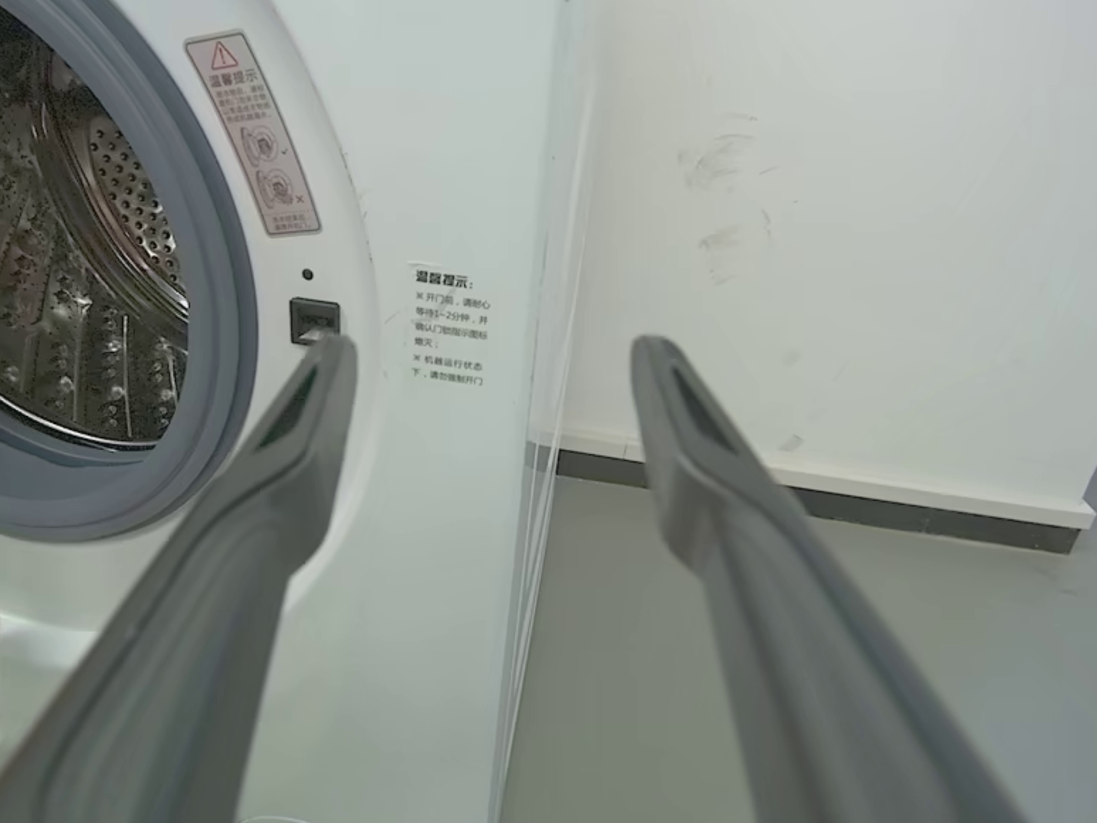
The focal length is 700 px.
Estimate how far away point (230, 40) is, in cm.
26.9
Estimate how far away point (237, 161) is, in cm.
28.9
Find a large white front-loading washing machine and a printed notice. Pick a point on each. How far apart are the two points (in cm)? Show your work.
Large white front-loading washing machine: pixel (118, 85), depth ≈ 28.2 cm
Printed notice: pixel (219, 53), depth ≈ 27.3 cm
Difference across the image ≈ 4.6 cm
Depth difference = 28.2 − 27.3 = 0.9 cm
Straight-line distance = √(difference across the image² + depth difference²) = √(4.6² + 0.9²) = 4.7 cm
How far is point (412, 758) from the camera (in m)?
0.392
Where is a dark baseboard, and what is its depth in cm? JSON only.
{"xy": [578, 464], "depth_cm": 102.0}
